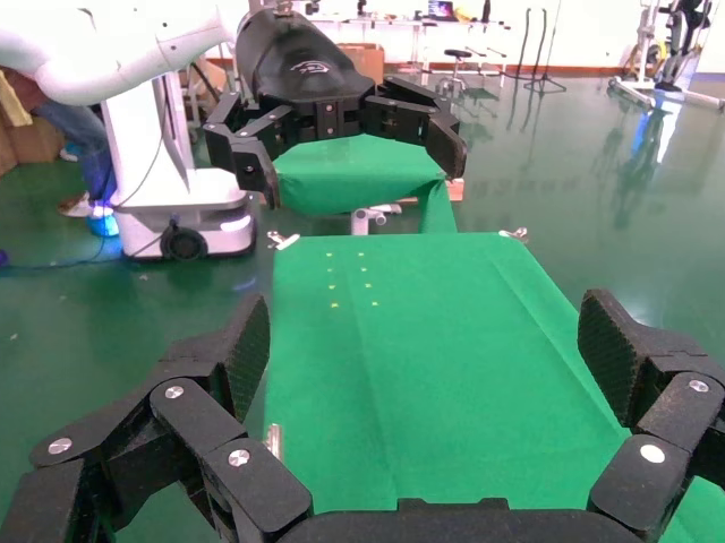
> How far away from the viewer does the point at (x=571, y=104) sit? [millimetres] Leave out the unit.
4043
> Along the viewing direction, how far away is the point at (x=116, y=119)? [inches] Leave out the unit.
68.1
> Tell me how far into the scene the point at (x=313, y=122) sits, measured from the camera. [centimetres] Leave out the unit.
30.5
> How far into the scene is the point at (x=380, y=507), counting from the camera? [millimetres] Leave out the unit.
569
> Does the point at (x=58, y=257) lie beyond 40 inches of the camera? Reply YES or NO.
YES.
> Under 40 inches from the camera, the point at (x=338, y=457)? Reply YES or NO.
YES.
